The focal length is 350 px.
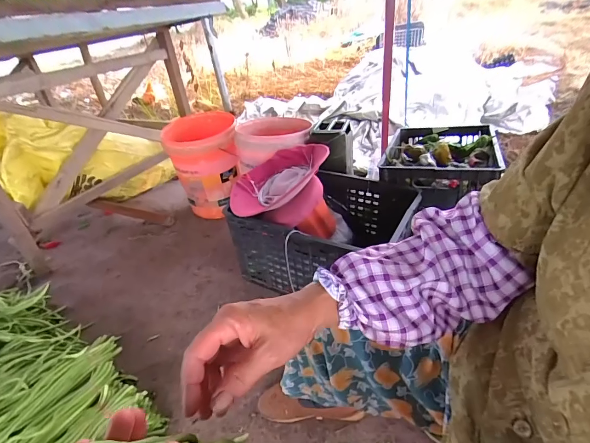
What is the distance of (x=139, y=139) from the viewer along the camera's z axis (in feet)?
5.271

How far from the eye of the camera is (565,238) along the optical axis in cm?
23.5

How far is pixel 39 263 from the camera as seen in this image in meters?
1.226

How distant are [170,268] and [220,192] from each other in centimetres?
37.2

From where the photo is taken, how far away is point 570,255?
0.745 ft

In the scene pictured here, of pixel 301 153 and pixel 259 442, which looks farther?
pixel 301 153

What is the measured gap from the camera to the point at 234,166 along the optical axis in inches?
54.91

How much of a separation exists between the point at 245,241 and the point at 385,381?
644mm

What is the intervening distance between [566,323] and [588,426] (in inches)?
2.32

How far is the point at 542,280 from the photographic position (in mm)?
255

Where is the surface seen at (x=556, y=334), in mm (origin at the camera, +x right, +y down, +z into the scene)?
(174, 75, 230)

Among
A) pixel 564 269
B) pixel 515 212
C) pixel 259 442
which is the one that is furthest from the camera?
pixel 259 442

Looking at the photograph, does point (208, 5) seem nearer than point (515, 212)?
No

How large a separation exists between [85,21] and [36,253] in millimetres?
796

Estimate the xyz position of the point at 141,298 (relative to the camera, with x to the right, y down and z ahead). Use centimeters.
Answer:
(-49.5, 24.6, 111.6)

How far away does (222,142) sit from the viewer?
1.313m

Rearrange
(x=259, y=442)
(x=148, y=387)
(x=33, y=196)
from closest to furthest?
1. (x=259, y=442)
2. (x=148, y=387)
3. (x=33, y=196)

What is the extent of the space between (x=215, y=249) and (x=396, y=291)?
106.9 centimetres

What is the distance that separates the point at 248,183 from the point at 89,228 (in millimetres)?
930

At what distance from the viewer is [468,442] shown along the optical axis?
0.320 meters

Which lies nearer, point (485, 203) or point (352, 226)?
point (485, 203)

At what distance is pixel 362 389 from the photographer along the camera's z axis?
0.499 m

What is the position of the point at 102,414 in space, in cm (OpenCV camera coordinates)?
(-40.1, 40.3, 72.3)
